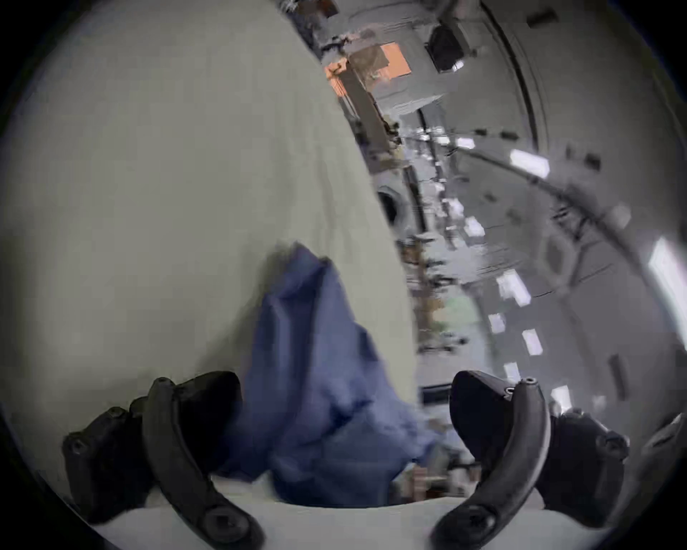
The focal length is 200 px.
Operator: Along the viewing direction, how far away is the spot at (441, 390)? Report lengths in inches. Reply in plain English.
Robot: From the viewpoint of this photo, the spot at (441, 390) is 170.8 inches away.
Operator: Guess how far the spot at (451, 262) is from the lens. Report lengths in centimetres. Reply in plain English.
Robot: The z-distance from the camera to the spot at (451, 262) is 626.8 centimetres.
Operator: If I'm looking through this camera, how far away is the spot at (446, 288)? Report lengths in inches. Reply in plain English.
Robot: The camera sees the spot at (446, 288) at a depth of 172.3 inches.
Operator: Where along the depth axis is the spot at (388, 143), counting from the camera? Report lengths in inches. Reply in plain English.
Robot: The spot at (388, 143) has a depth from the camera of 47.9 inches.
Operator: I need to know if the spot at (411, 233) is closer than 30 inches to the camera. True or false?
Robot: false
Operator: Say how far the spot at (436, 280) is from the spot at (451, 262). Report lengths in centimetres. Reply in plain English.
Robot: As the crow flies, the spot at (436, 280) to the spot at (451, 262) is 240.9 centimetres.
